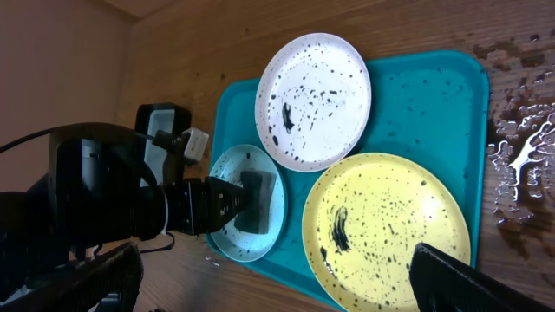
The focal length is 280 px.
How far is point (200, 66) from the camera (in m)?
0.61
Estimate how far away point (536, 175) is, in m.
0.25
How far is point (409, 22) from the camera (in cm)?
33.4
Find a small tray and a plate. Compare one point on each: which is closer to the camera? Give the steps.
Small tray: at (427, 126), depth ~ 30.5 cm
Plate: at (313, 94), depth ~ 39.0 cm
Compare the depths: 30.5 < 39.0
Answer: small tray
